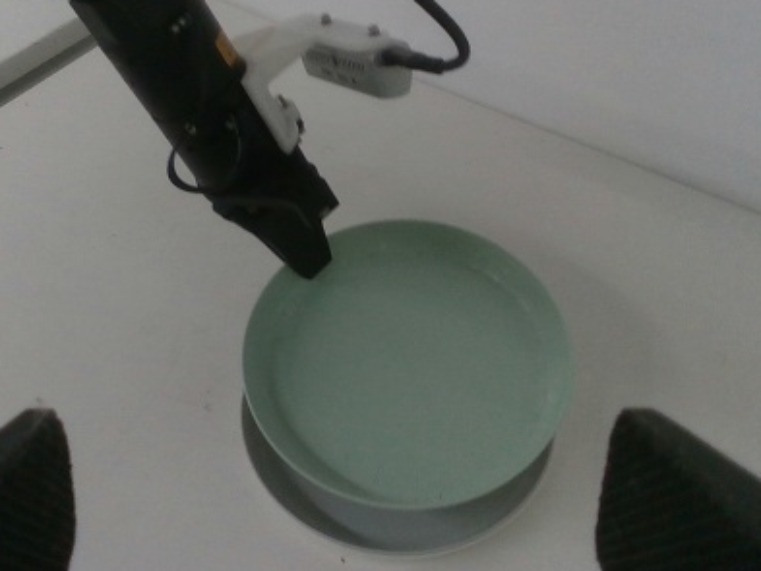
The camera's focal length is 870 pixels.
[request] Determine if the end effector, advanced 60 cm along its pointing direction, would still be short of the green bowl located at <417, 360>. True or false?
[reply] false
[request] Compute the distance along the gripper's forward axis from the finger tips to the grey bowl located at <320, 496>.
[reply] about 32.0 cm
[request] What's the lateral misalignment of the green bowl located at <417, 360> relative to the jaws?
[reply] right: 6.8 cm
